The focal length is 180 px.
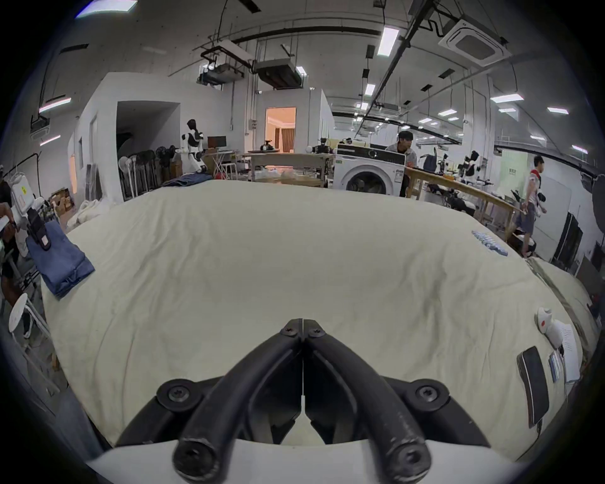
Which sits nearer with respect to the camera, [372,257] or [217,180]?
[372,257]

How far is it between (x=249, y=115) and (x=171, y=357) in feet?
22.461

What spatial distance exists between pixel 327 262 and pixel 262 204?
394 millimetres

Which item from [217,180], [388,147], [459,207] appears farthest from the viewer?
[459,207]

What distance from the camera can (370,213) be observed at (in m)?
0.620

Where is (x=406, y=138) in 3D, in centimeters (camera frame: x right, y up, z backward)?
(139.1, 138.5, -188.2)

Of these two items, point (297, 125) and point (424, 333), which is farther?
point (297, 125)

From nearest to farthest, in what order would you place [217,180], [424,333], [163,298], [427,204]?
[424,333]
[163,298]
[427,204]
[217,180]

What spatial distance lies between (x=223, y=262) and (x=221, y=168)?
4.604 metres

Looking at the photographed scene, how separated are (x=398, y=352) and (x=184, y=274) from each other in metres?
0.366

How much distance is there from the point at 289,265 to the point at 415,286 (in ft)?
0.793

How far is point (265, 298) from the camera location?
0.852 ft

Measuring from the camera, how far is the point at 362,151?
1263 mm

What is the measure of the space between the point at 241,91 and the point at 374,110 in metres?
5.789

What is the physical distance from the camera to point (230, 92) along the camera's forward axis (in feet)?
14.409

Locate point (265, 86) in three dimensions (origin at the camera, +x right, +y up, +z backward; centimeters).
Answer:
(-137.3, 578.2, -489.8)

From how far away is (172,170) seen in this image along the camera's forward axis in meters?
3.638

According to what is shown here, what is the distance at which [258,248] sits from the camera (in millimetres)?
374

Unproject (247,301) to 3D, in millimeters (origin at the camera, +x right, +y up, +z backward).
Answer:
(-82, -88, -251)

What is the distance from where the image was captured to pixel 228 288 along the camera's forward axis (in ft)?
0.881

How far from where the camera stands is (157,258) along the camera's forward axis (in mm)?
306

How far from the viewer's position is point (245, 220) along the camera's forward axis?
49.7cm

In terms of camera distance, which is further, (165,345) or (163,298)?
(163,298)
